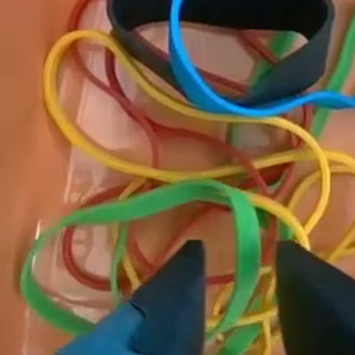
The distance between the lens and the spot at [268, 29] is 12.8 cm.
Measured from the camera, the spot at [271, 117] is 11.5 cm away.
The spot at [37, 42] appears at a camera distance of 11.9 cm.
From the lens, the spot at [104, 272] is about 13.8 cm away.
